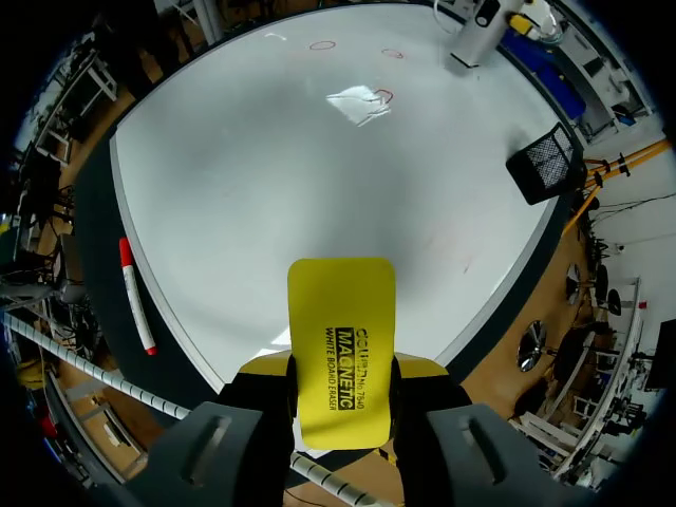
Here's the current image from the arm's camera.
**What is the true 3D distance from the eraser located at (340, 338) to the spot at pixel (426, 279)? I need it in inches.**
5.5 inches.

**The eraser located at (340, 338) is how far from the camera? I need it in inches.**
3.5 inches.

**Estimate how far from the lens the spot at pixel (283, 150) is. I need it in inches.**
7.9 inches.

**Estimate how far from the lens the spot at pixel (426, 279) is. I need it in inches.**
8.0 inches.

